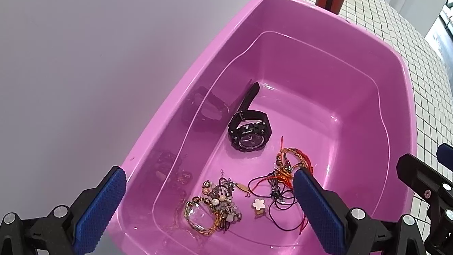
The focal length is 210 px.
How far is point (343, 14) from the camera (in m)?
0.552
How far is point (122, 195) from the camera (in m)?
0.101
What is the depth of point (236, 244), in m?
0.264
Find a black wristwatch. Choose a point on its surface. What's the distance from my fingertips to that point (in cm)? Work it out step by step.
Where the fingertips would meet: at (209, 164), depth ≈ 13.1 cm
Black wristwatch: at (252, 136), depth ≈ 30.7 cm
Ahead = object depth - fingertip depth = 30.7 - 13.1 = 17.6 cm
Right of the fingertips ≈ 6.4 cm
Down from the fingertips ≈ 0.5 cm
Straight-line distance = √(ahead² + right² + down²) = √(17.6² + 6.4² + 0.5²) = 18.7 cm
